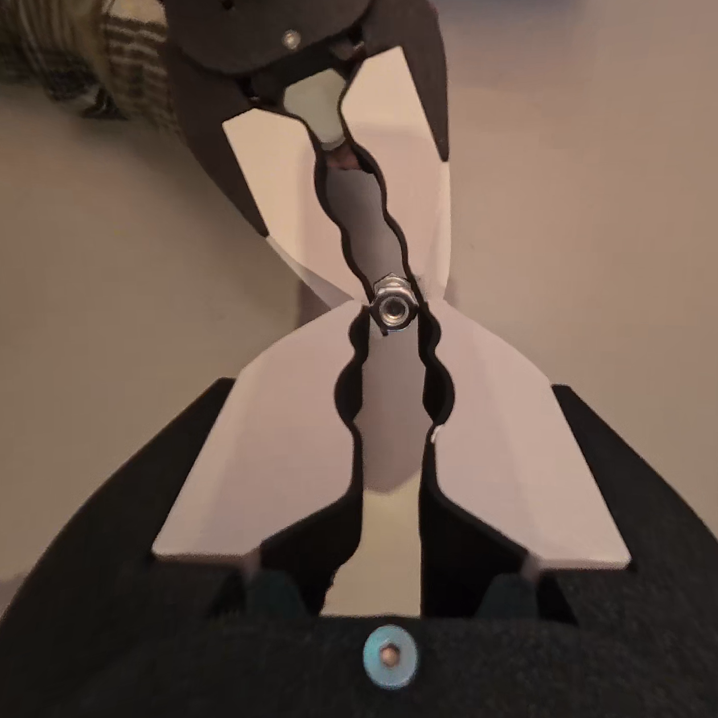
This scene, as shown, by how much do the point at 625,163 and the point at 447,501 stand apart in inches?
12.39

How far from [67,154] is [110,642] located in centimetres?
34.1

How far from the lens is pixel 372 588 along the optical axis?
30.4cm

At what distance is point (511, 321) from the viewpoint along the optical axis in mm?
295

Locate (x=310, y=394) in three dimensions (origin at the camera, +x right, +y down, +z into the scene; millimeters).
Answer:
(-9, 7, 92)

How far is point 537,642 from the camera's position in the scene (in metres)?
0.05

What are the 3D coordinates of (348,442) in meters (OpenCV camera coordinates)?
(-0.001, 0.014, 0.081)

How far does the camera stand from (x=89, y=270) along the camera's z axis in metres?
0.31

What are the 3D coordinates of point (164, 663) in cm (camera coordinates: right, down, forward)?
(-2.0, 3.2, 5.1)

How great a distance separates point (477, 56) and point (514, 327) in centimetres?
18.3

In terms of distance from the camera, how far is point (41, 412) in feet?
1.03

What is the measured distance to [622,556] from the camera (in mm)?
62

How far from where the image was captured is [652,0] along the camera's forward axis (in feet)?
0.93

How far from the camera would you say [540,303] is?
0.29 m

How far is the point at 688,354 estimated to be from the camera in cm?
28.9

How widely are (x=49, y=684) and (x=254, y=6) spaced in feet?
0.58
